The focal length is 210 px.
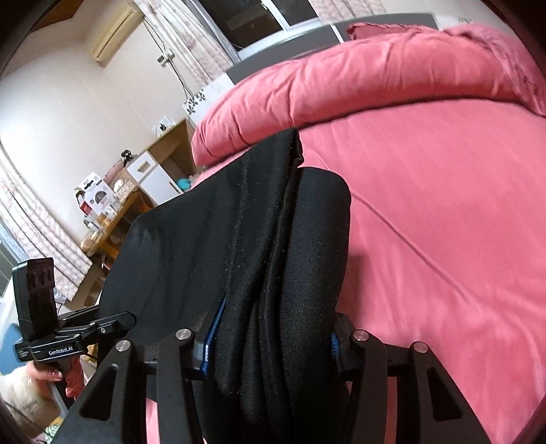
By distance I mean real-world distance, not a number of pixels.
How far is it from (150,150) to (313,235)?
1960 mm

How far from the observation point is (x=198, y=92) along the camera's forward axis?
159.6cm

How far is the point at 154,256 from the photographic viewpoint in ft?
0.56

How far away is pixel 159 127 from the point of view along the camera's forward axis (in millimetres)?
1856

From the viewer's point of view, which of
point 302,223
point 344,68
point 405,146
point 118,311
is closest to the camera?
point 302,223

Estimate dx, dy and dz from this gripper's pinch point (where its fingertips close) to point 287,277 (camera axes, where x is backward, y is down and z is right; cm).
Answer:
(4.8, -2.1, 0.5)

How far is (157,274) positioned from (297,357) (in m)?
0.14

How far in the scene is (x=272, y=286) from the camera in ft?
0.26

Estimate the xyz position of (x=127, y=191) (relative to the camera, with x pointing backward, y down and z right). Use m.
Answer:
(-1.194, -0.332, -1.007)

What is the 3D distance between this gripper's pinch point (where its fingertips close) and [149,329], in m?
0.10

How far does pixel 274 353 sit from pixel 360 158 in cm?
33.9

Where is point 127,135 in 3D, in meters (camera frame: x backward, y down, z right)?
(-1.699, -1.135, -1.585)

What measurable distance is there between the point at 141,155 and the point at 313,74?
1520mm

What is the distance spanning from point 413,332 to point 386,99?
53.5cm

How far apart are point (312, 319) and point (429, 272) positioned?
0.16 m

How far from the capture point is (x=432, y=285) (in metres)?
0.15

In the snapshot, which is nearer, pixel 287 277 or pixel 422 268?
pixel 287 277

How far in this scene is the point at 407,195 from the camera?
0.22 metres

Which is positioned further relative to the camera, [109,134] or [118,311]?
[109,134]

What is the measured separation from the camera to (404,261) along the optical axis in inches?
6.95

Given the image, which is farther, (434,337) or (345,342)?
(434,337)

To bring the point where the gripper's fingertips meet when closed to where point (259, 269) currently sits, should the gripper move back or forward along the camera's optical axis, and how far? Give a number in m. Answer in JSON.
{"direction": "back", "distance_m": 0.045}

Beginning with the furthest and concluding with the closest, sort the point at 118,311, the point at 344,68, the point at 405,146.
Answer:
1. the point at 344,68
2. the point at 405,146
3. the point at 118,311

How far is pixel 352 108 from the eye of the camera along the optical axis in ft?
1.46

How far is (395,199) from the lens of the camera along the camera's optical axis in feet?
0.74

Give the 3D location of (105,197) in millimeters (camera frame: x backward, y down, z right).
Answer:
(-1186, -312, -1241)

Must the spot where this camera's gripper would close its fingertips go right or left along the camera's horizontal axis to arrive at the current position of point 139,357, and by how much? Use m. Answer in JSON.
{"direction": "left", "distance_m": 0.051}
